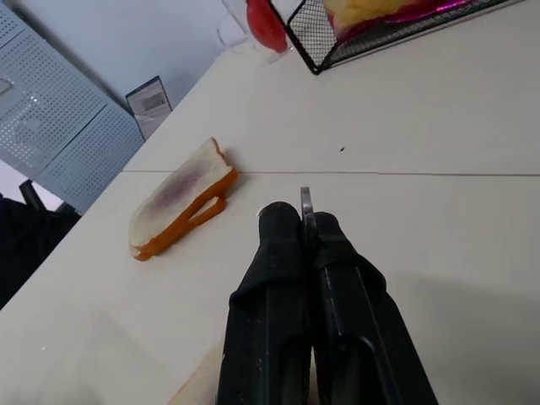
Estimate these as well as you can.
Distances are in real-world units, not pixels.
* **dist point x=195, y=381 to point x=316, y=153:** 19.2 cm
* **nearest to cam (point x=316, y=153|point x=195, y=381):** point x=195, y=381
* **nearer the camera, point x=452, y=270 or point x=327, y=83:** point x=452, y=270
* **sensor-to-point x=254, y=42 distance:** 51.1 cm
* **point x=378, y=194 depth from viewpoint:** 21.1 cm
